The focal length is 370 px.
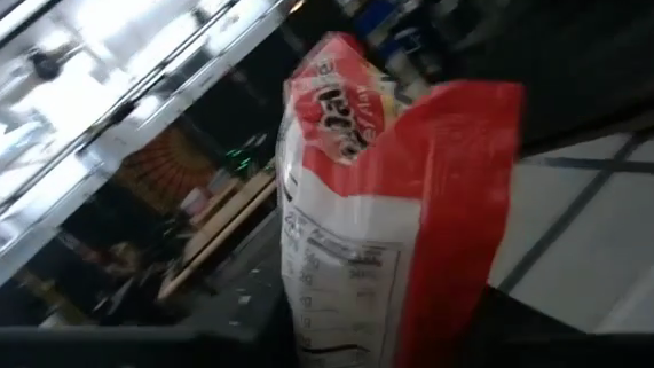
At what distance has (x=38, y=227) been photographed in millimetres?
3453

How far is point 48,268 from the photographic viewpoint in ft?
9.803

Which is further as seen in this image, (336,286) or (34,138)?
(34,138)

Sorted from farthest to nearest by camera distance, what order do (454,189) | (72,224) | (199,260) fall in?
1. (72,224)
2. (199,260)
3. (454,189)

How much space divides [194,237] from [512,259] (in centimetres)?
216.4

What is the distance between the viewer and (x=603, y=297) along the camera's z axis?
1326 millimetres

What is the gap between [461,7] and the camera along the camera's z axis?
136.32 inches

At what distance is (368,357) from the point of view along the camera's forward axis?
71mm

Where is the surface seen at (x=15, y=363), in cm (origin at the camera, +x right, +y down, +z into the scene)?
(-2.9, 1.7, 3.3)

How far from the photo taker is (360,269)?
66 millimetres

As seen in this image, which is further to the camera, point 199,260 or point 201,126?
point 201,126

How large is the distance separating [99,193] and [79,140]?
0.570m

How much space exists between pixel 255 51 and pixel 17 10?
202.6 cm

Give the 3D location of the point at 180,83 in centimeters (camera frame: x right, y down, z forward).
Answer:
(-150.3, -103.0, 379.6)

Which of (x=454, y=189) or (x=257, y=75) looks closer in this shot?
(x=454, y=189)

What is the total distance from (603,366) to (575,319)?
1.630 meters

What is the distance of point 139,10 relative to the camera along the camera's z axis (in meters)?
3.682

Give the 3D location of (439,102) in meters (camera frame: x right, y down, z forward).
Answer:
(0.019, -0.014, 0.064)

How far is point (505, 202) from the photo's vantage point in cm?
6.3

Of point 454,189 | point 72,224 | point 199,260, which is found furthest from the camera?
point 72,224

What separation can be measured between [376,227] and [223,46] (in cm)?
420.7

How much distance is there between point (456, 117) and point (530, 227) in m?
2.023

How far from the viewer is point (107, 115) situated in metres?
3.623
